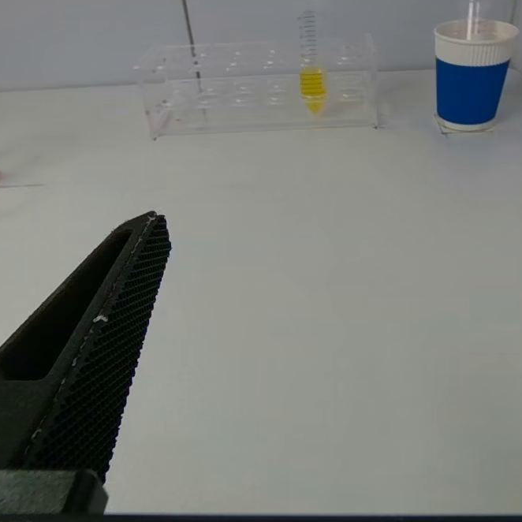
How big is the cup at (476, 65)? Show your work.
True span ≈ 10.7 cm
Edge pixels: (476, 20), (476, 130)
Apparent span = 130 - 20 = 110 px
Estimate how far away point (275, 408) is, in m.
0.262
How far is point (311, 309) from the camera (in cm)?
31.9
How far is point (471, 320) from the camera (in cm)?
30.5
